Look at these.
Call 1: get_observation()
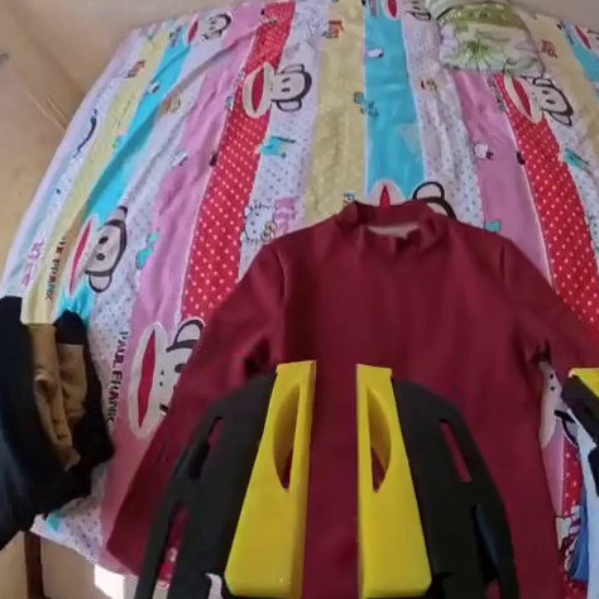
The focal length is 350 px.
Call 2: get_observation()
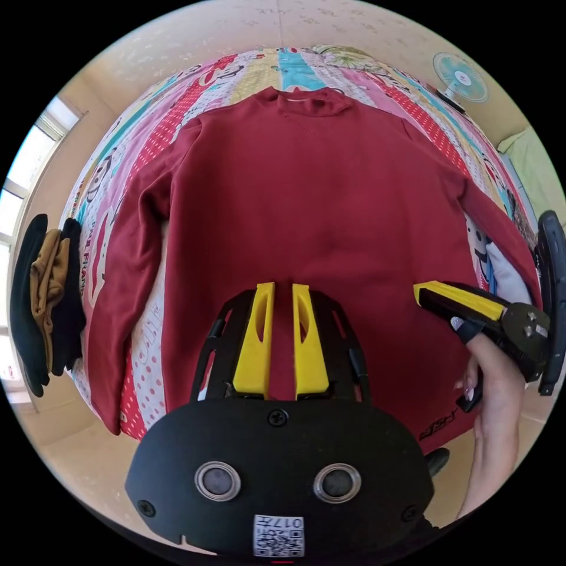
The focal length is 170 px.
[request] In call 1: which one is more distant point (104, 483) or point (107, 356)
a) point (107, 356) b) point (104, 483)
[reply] a) point (107, 356)
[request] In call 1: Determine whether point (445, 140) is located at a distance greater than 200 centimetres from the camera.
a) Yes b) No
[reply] b) No
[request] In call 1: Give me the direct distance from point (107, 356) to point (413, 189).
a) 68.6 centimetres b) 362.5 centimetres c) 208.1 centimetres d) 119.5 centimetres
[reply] a) 68.6 centimetres
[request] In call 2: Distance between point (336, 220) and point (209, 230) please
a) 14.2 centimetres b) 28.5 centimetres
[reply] a) 14.2 centimetres
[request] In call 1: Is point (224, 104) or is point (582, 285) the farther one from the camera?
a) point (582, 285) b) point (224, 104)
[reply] b) point (224, 104)
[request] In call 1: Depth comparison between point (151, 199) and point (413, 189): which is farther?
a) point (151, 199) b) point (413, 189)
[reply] a) point (151, 199)
